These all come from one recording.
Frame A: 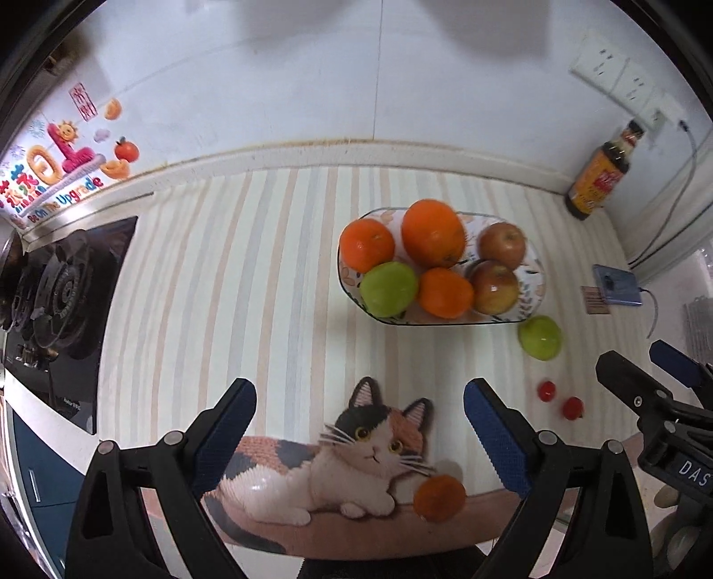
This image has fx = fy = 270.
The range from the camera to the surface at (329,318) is 31.7 centimetres.
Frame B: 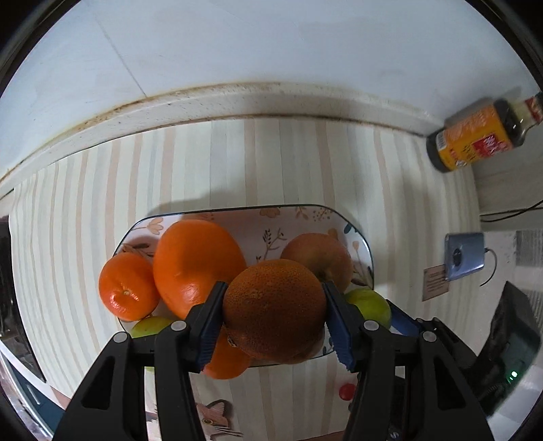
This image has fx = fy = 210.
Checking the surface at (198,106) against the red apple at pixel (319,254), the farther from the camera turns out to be the surface at (198,106).
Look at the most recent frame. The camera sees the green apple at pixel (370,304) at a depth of 15.4 centimetres.
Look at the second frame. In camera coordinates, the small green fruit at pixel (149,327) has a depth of 14.1 centimetres.
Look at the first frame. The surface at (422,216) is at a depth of 28.0 centimetres.
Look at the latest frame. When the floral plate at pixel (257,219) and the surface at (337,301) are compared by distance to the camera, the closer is the surface at (337,301).
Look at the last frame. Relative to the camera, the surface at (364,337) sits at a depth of 7.0 centimetres.
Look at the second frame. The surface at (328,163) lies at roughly 22.4 centimetres from the camera.
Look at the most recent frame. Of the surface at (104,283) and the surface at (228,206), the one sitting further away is the surface at (228,206).
